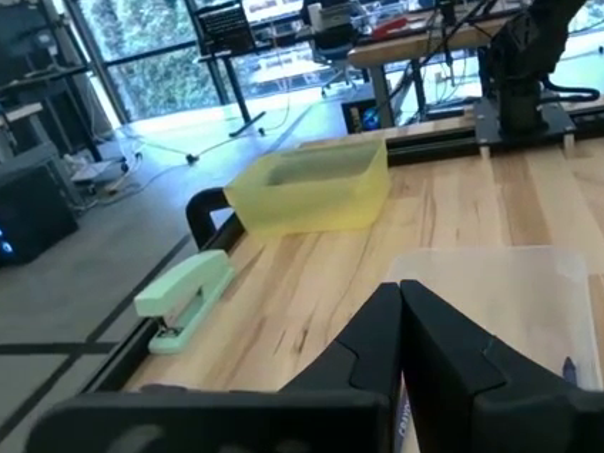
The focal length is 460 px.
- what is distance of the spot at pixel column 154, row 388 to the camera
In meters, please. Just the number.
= 0.382
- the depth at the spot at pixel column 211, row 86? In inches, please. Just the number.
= 185.4
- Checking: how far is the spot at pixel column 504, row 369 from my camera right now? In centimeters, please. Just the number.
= 6.1
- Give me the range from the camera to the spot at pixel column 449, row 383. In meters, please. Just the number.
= 0.066
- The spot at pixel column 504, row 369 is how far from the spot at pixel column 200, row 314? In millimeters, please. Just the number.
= 414
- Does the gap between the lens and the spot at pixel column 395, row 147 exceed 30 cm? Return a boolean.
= True
